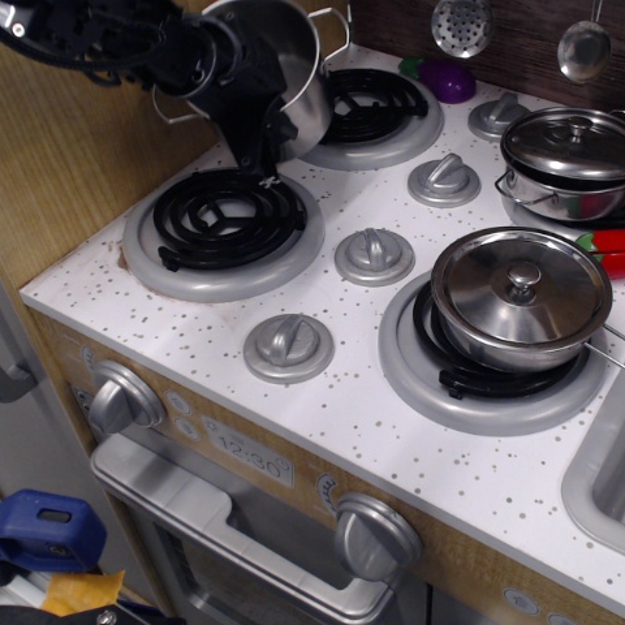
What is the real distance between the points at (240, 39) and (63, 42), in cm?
11.8
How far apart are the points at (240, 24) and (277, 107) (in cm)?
8.9
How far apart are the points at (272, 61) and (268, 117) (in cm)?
3.5
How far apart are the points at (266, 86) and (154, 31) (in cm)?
7.3
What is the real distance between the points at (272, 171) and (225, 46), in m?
0.08
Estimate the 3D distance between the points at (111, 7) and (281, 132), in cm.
16.0
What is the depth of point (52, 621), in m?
0.26
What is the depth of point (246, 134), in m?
0.45
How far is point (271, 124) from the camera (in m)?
0.47
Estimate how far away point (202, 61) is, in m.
0.41
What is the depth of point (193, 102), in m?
0.43
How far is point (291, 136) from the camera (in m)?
0.50
